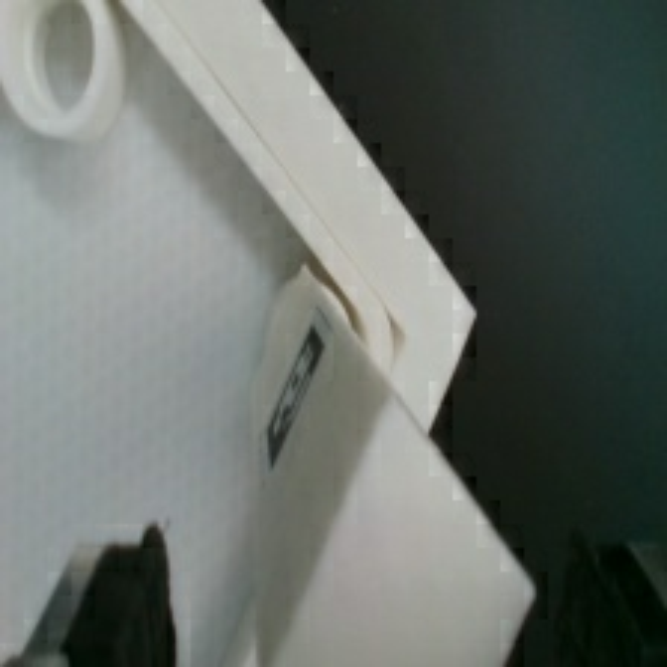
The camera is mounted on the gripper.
Please report the distance between the lens and the empty socket near (61, 72). Report lengths in mm.
=> Roughly 166mm
Give me the range from the camera to the point at (78, 579). Report lengths in mm.
=> Roughly 72mm
Compute the depth of the point at (75, 287) in camera coordinates. Report lengths in mm.
=> Roughly 176mm
the depth at the point at (448, 174)? Report lengths in mm.
=> Roughly 203mm
What's the z-distance of the point at (326, 421) from the camera? Report lengths in mm.
=> Roughly 93mm
Of the two, the point at (84, 305) and the point at (454, 251), which is closest to the camera?
=> The point at (84, 305)
In this picture, how far from the camera is the point at (421, 227)? Report lengths in mm.
=> Roughly 203mm
